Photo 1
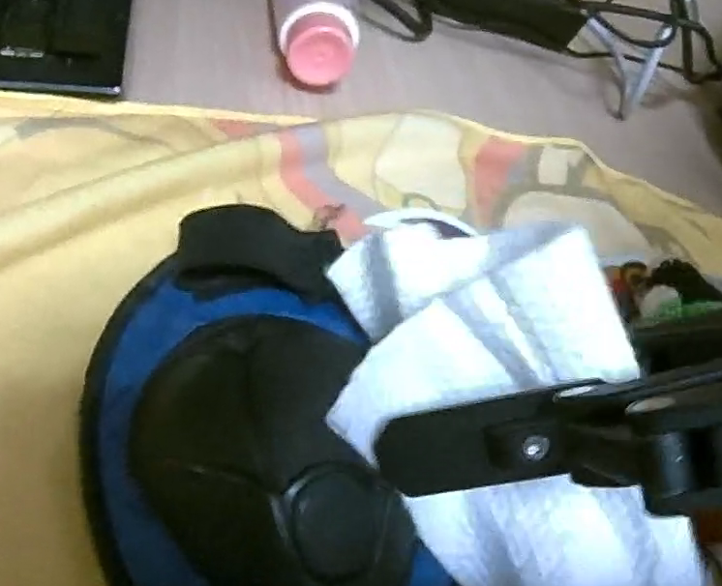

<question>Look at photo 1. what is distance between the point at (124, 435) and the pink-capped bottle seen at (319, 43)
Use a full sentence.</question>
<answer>The point at (124, 435) and the pink-capped bottle seen at (319, 43) are 18.3cm apart.</answer>
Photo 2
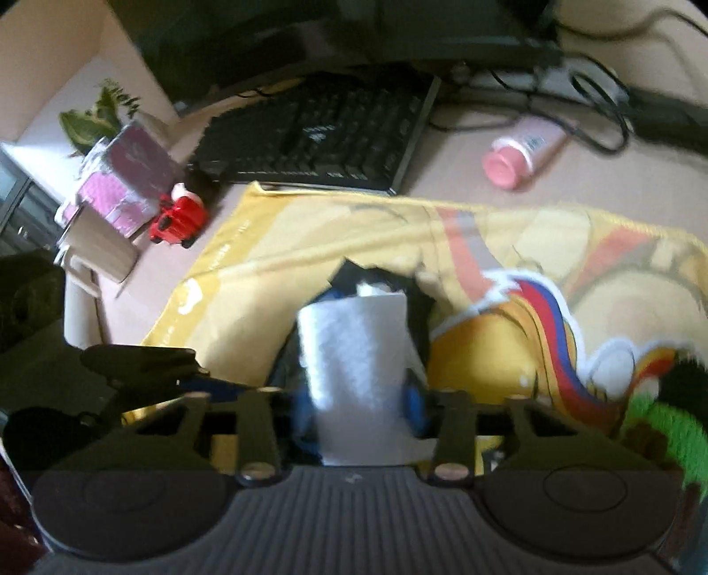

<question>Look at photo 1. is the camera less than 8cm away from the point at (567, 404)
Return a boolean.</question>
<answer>False</answer>
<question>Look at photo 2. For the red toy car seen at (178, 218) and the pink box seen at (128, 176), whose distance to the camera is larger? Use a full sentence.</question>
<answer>Of the red toy car seen at (178, 218) and the pink box seen at (128, 176), the more remote from the camera is the pink box.</answer>
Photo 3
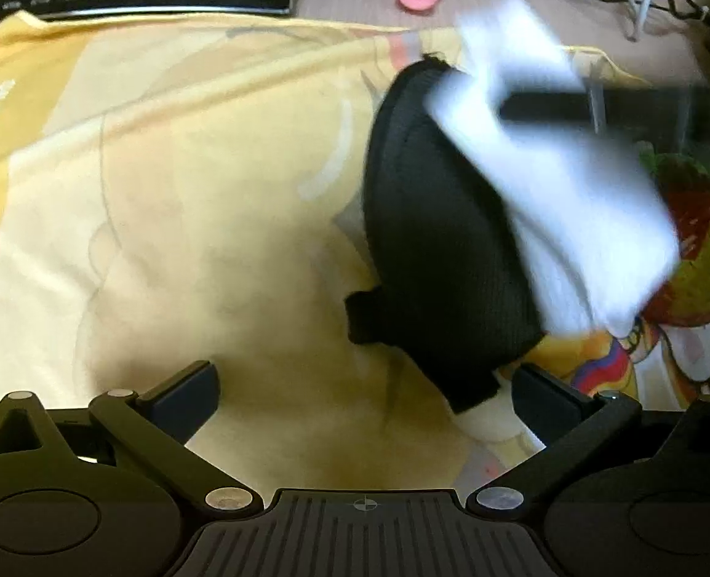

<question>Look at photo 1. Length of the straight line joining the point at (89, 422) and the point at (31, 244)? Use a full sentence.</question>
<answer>The estimated distance from the point at (31, 244) to the point at (89, 422) is 5.8cm.</answer>
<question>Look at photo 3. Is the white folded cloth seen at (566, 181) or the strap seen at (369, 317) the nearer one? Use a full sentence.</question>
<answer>Between the white folded cloth seen at (566, 181) and the strap seen at (369, 317), the one more in the foreground is the white folded cloth.</answer>
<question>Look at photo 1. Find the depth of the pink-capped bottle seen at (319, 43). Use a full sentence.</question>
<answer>The pink-capped bottle seen at (319, 43) lies at roughly 28.3cm from the camera.</answer>
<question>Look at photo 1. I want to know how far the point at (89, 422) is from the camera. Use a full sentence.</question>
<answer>The point at (89, 422) sits 16.6cm from the camera.</answer>
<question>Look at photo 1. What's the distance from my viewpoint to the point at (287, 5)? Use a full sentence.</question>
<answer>The camera depth at the point at (287, 5) is 30.8cm.</answer>
